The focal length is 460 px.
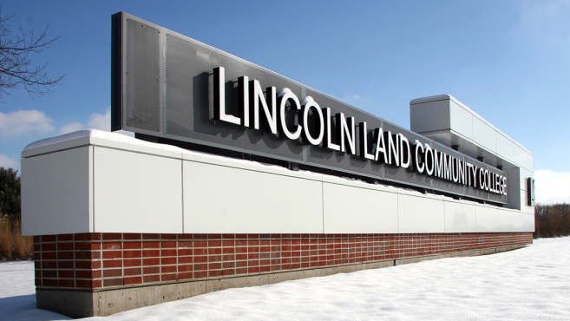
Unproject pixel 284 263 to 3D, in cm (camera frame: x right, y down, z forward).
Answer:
(-1, 164, 729)

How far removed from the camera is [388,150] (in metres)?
12.0

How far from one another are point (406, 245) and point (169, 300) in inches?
298

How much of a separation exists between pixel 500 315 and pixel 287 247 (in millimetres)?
3536

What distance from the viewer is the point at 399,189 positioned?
1130 cm

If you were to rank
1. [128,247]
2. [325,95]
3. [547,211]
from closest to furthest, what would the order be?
[128,247], [325,95], [547,211]

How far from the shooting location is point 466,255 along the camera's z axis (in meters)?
15.4

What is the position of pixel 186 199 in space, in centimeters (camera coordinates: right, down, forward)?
(-121, 47, 557)

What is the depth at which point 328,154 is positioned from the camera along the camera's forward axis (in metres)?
9.66

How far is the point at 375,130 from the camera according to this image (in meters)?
11.4

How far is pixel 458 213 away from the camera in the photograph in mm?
14959

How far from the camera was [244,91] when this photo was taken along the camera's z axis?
7.10 m

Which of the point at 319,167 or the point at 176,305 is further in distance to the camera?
the point at 319,167

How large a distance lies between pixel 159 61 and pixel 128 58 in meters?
0.50

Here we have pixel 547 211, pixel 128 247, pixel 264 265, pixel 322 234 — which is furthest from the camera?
pixel 547 211

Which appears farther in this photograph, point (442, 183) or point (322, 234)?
point (442, 183)

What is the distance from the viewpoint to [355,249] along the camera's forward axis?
9265 millimetres

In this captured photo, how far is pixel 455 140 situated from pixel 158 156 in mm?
15062

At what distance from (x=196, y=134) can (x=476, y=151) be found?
16695 millimetres

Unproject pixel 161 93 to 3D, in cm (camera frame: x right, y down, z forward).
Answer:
(-165, -90, 612)

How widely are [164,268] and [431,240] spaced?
31.0ft

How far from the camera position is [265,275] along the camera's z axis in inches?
269

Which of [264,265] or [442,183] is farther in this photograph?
[442,183]
